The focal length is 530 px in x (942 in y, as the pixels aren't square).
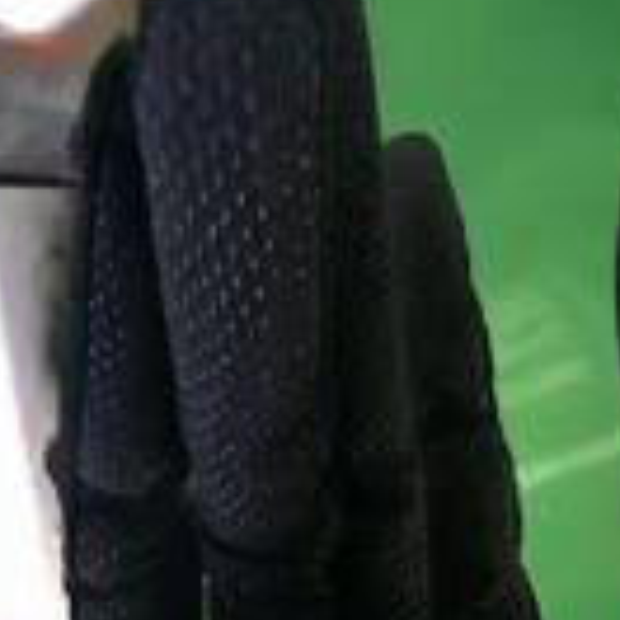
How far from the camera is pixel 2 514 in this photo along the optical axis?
2731 mm

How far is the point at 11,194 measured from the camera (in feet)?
9.150

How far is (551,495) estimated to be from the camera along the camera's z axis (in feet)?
3.531

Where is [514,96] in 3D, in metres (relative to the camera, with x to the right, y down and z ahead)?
(0.395, -0.231, 1.032)

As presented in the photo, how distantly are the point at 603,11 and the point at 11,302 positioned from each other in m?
2.684

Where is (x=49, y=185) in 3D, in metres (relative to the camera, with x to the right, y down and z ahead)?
(-1.444, -0.383, 2.989)

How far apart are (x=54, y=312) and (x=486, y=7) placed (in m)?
2.559

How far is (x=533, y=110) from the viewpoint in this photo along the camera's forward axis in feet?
3.352

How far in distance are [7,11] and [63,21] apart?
31 mm

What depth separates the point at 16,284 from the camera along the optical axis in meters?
2.737

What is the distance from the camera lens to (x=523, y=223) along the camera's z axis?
1.047m

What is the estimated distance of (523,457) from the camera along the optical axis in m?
1.089

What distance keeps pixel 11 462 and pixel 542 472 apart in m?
2.591

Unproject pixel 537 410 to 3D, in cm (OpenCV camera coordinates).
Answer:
(46.7, 11.7, 107.0)

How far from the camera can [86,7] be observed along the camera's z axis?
0.312 m

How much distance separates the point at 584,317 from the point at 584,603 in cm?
34.4

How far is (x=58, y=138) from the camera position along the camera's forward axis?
2.699m
